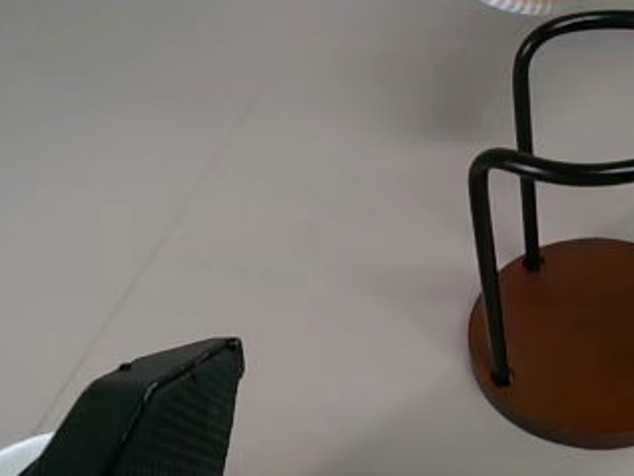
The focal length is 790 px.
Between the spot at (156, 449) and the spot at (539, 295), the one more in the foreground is the spot at (156, 449).
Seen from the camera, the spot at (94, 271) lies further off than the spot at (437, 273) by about 69 millimeters.
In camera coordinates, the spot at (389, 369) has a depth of 326 millimeters.
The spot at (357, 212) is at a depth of 405 millimeters.
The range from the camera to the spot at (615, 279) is 318 millimeters.
